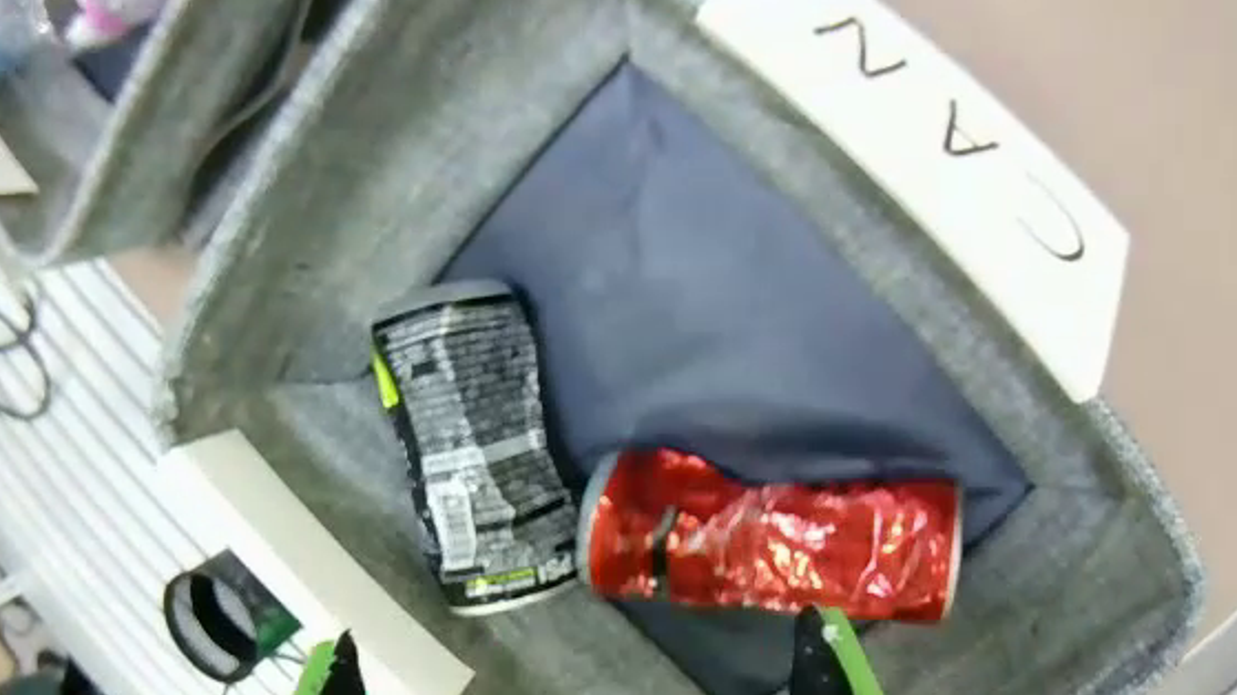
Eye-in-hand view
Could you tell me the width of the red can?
4.2 centimeters.
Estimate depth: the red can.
27.3 centimeters.
